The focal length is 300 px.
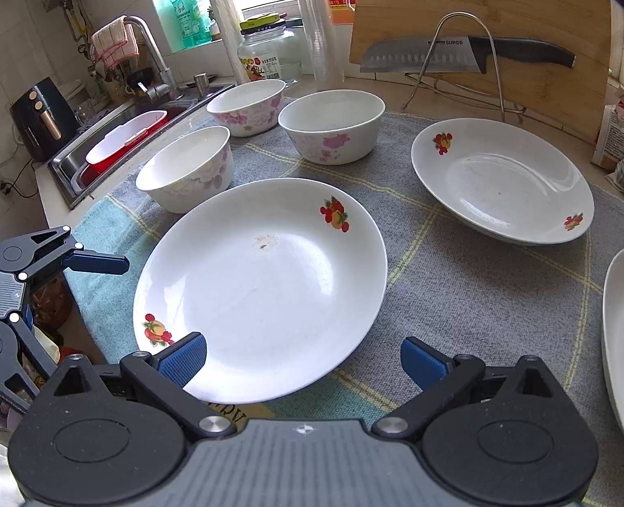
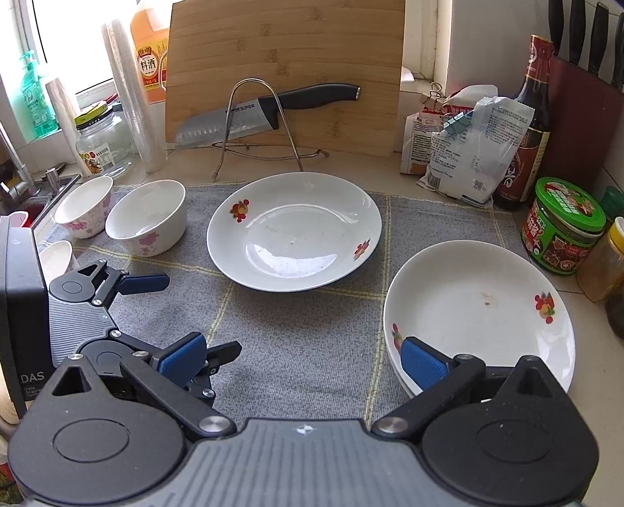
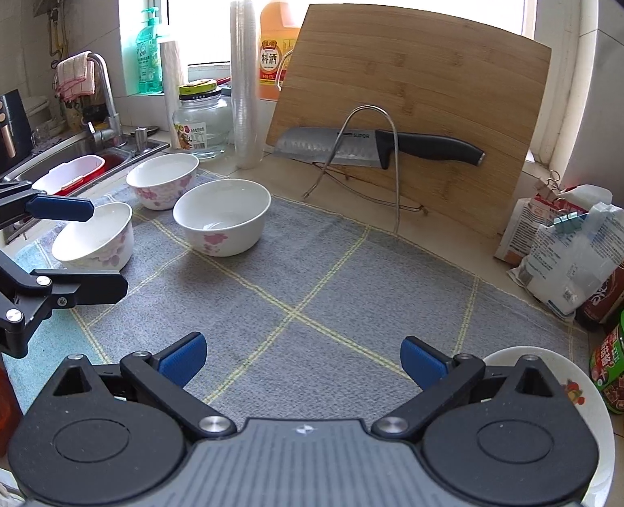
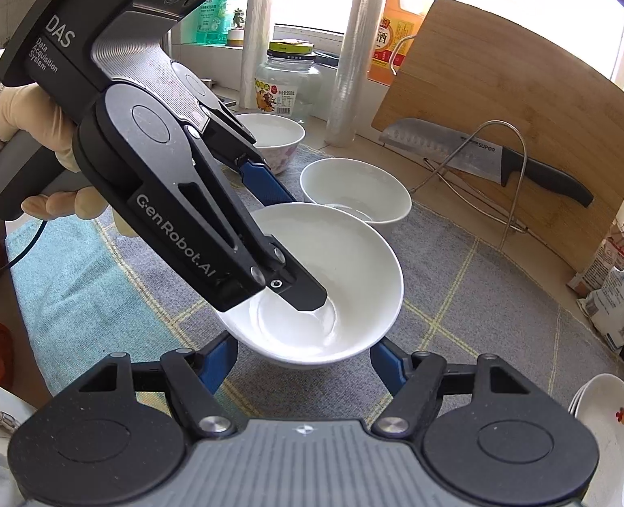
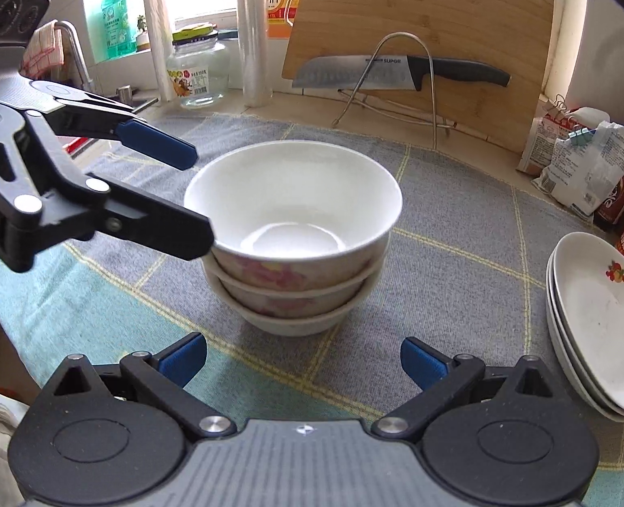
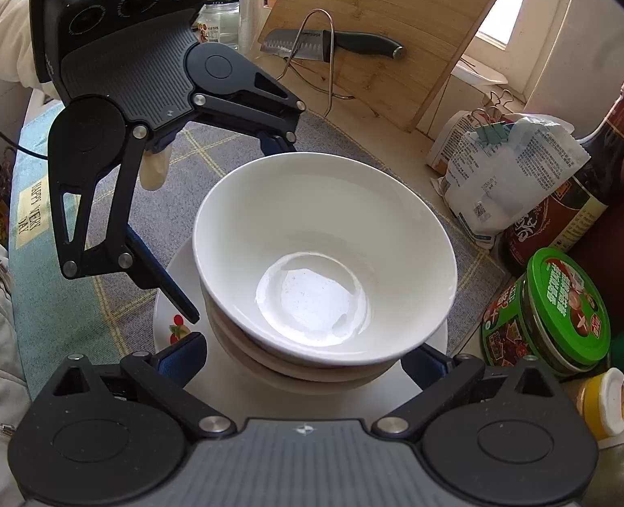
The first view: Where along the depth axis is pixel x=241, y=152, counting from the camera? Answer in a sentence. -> The camera sees pixel x=241, y=152 at a depth of 13.5 inches.
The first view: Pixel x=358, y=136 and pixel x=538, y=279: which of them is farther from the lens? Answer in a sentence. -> Of pixel x=358, y=136 and pixel x=538, y=279, the one with the larger depth is pixel x=358, y=136.
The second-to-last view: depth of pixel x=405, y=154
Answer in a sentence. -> The camera's distance to pixel x=405, y=154 comes out to 13.6 inches.
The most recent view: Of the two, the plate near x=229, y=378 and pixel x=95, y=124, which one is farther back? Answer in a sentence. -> Between the plate near x=229, y=378 and pixel x=95, y=124, the one lying at greater depth is the plate near x=229, y=378.
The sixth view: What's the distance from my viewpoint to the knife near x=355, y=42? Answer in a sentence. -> The depth of the knife near x=355, y=42 is 11.2 inches.
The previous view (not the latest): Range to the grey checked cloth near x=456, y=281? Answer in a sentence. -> The distance from the camera to the grey checked cloth near x=456, y=281 is 8.7 inches.
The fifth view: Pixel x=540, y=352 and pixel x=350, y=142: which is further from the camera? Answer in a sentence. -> In terms of distance to the camera, between pixel x=540, y=352 and pixel x=350, y=142 the larger belongs to pixel x=350, y=142.
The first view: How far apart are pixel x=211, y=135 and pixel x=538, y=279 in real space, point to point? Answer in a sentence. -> Between pixel x=211, y=135 and pixel x=538, y=279, the distance is 13.3 inches.
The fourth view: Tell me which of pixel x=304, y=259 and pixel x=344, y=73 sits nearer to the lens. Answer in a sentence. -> For pixel x=304, y=259 versus pixel x=344, y=73, closer to the camera is pixel x=304, y=259.
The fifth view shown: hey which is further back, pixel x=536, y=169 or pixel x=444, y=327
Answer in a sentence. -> In terms of distance to the camera, between pixel x=536, y=169 and pixel x=444, y=327 the larger belongs to pixel x=536, y=169.
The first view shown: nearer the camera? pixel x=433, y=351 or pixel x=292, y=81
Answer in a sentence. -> When pixel x=433, y=351 and pixel x=292, y=81 are compared by distance to the camera, the closer is pixel x=433, y=351.
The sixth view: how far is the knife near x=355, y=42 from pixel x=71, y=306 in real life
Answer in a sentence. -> The segment joining pixel x=71, y=306 and the knife near x=355, y=42 has a length of 15.5 inches.
